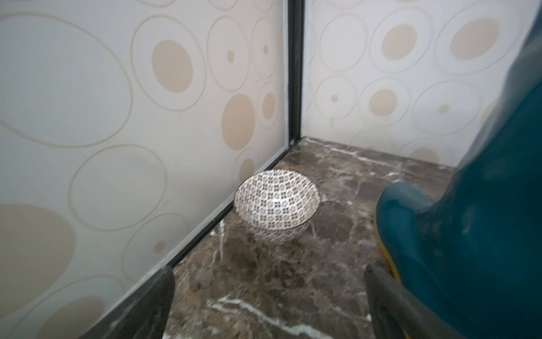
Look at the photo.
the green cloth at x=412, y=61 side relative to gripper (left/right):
No green cloth in this image
